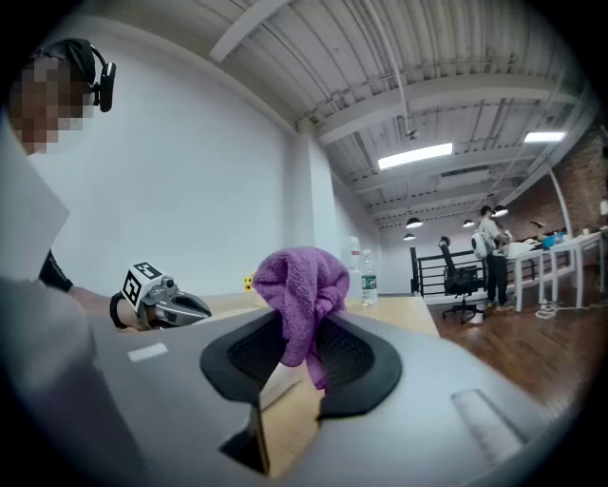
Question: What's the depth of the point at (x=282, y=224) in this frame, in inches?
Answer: 54.4 inches

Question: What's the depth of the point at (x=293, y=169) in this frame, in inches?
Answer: 65.2 inches

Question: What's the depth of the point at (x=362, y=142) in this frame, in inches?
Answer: 88.6 inches

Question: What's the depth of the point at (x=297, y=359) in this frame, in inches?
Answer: 3.5 inches

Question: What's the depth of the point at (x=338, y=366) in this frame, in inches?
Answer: 2.7 inches

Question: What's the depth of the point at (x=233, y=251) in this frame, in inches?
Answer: 37.2 inches

